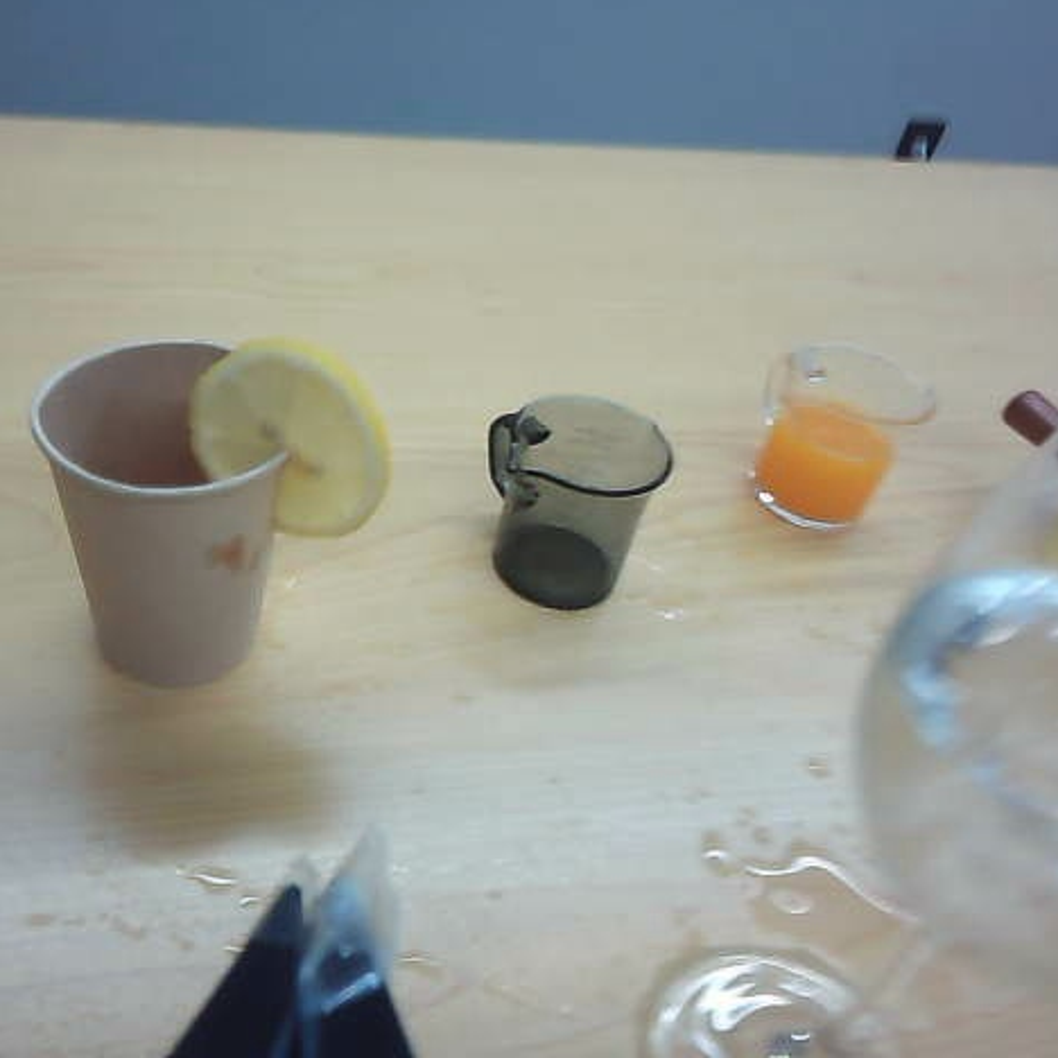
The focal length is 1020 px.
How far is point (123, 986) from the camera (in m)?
0.260
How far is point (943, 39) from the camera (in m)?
1.947
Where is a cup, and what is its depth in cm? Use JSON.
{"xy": [170, 543], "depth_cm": 28.2}
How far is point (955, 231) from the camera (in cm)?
72.3
